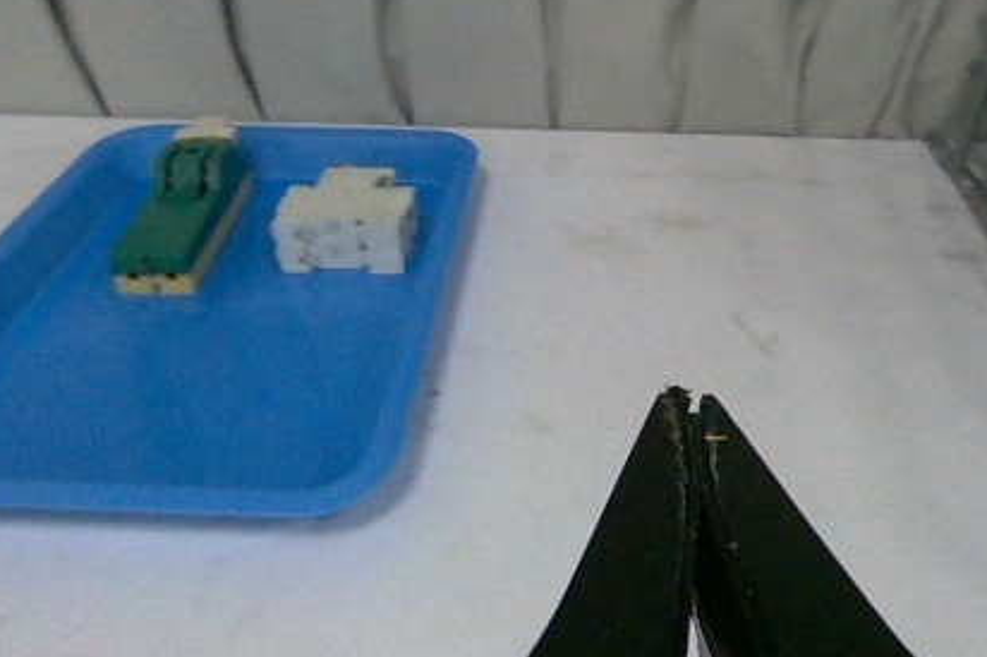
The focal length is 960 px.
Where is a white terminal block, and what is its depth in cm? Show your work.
Location: (350, 219)
Edge pixels: (274, 219), (415, 219)
Apparent span = 415 − 274 = 141 px
Real span ≈ 8.2 cm
Depth = focal length × real span ÷ apparent span = 960 × 8.2 ÷ 141 = 55.8 cm
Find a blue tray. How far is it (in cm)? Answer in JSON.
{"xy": [37, 392], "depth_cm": 48.6}
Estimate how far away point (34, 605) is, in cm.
38.2
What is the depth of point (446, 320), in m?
0.537
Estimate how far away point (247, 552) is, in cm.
40.4
